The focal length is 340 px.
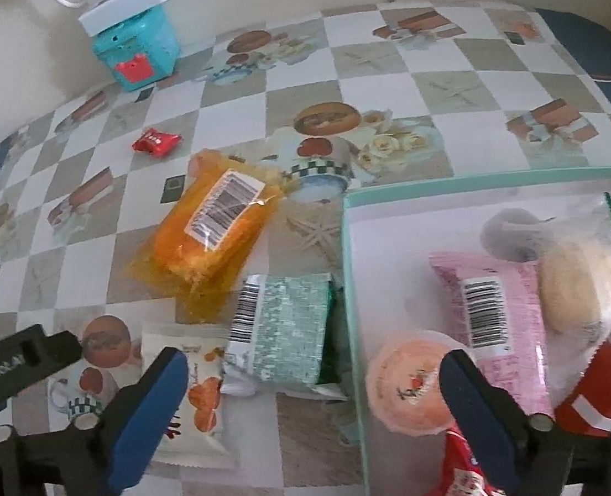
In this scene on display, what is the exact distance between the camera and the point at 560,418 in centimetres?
12.7

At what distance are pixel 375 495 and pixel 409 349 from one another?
0.087 metres

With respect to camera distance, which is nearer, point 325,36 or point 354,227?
point 354,227

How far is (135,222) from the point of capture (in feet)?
0.827

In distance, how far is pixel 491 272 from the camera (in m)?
0.152

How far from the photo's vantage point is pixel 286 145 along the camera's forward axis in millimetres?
254

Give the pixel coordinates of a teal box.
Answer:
(136,48)

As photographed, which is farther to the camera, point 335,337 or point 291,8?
point 291,8

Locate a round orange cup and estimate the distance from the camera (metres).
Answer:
[408,385], 0.134 metres

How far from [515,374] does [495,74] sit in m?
0.271

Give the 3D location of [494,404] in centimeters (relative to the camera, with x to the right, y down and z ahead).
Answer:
(4.9, 4.1, 7.2)

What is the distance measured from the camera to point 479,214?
19.9 centimetres

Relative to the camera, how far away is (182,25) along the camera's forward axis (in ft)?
1.123

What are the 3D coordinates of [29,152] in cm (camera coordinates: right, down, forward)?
(-39.9, -14.1, 35.7)

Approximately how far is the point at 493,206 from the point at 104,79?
0.497 metres

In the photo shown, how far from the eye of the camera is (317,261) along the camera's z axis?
0.210 meters

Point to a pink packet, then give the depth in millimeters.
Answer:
[492, 307], 141 millimeters

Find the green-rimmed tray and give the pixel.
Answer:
[497, 180]

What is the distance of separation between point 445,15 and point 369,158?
0.247m

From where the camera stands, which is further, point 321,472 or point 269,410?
point 269,410

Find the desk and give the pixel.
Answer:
(443, 86)

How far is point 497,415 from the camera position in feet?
0.223
